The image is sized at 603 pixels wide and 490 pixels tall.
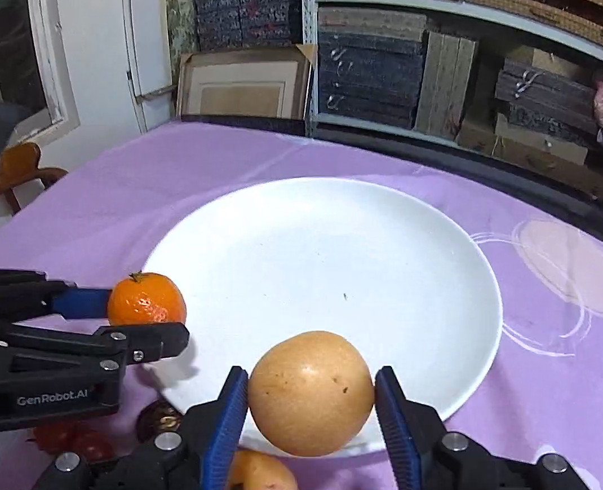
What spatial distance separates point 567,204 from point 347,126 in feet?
2.944

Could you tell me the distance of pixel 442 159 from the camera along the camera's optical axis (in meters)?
1.173

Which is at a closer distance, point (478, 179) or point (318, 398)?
point (318, 398)

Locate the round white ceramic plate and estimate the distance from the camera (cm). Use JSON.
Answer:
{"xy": [372, 234], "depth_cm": 30.7}

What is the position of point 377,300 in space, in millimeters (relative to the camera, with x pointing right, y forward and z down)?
(56, 251, 40)

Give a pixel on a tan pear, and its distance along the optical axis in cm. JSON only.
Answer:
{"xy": [309, 392], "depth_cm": 9.9}

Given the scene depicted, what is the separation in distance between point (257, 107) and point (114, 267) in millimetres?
1147

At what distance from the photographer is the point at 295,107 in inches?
48.81

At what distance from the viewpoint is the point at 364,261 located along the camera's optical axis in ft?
0.936

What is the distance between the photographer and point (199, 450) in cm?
6.8

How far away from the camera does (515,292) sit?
0.259 meters

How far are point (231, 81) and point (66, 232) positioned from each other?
3.759 feet

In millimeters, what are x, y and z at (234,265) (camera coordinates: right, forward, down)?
(-56, 286, 17)

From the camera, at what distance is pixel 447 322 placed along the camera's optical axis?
22.4 cm

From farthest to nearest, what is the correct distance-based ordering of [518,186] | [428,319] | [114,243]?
[518,186], [114,243], [428,319]

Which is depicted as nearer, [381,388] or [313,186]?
[381,388]

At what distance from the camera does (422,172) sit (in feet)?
1.414

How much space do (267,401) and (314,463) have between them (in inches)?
3.75

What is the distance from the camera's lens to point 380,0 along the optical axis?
0.959m
